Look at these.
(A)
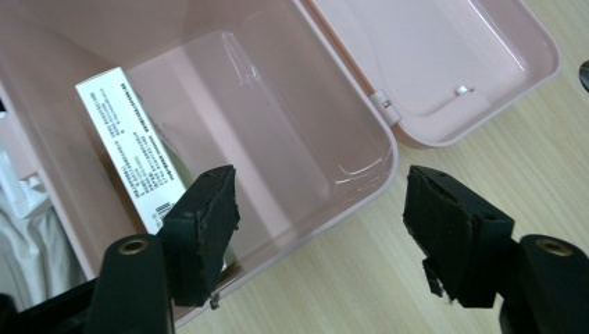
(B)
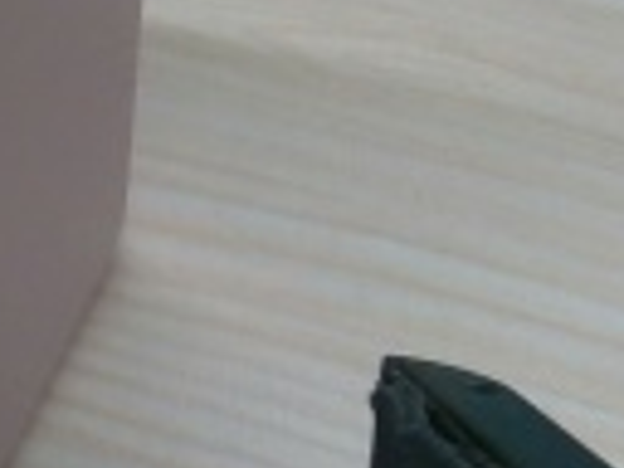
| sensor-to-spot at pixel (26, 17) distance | 14.2 centimeters |
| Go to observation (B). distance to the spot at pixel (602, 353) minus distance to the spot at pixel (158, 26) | -6.2 centimeters |
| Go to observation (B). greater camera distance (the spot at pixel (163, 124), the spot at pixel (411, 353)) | the spot at pixel (163, 124) |
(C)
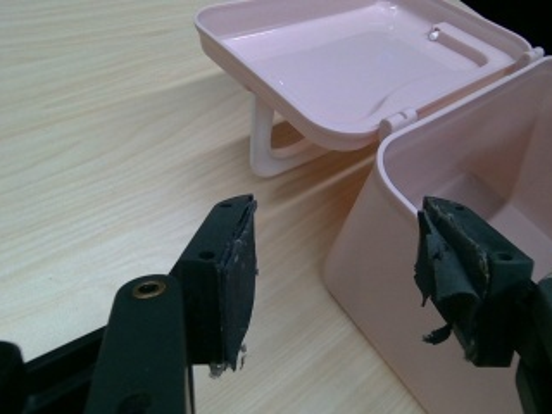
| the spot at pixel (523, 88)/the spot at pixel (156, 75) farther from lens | the spot at pixel (156, 75) |
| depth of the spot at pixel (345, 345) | 24.6 centimeters |
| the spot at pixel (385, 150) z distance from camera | 17.5 centimeters |
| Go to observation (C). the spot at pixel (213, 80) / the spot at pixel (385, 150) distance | 24.9 centimeters |
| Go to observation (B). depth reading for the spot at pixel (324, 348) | 21.3 centimeters |
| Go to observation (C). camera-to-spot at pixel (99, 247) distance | 26.1 centimeters |
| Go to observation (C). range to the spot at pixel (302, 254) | 27.9 centimeters |
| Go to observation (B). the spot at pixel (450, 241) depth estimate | 24.1 centimeters |
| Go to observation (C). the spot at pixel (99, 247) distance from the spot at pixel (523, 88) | 32.1 centimeters |
